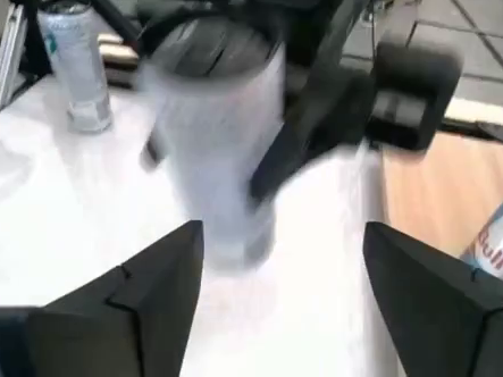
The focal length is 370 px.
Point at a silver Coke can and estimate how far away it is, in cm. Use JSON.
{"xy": [66, 15], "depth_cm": 38.7}
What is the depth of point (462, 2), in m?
3.625
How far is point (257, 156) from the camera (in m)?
0.158
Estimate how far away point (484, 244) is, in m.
0.252
